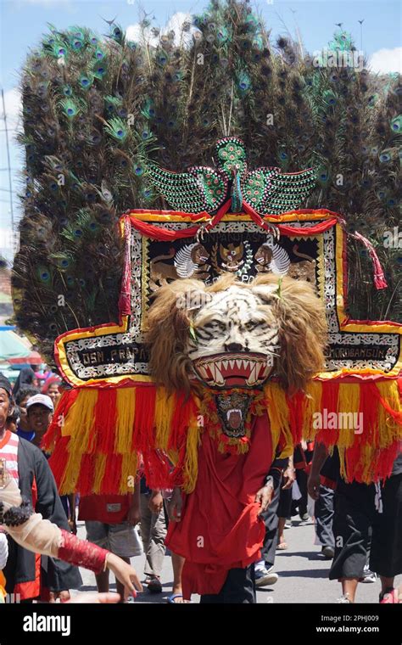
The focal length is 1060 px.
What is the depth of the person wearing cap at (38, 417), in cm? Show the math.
Edges: (39, 393), (39, 448)
Actual size ≈ 39.1 cm
Size in pixels = 448 - 393 = 55 px
Depth = focal length · actual size / size in pixels = 1060 · 39.1 / 55 = 753.6 cm
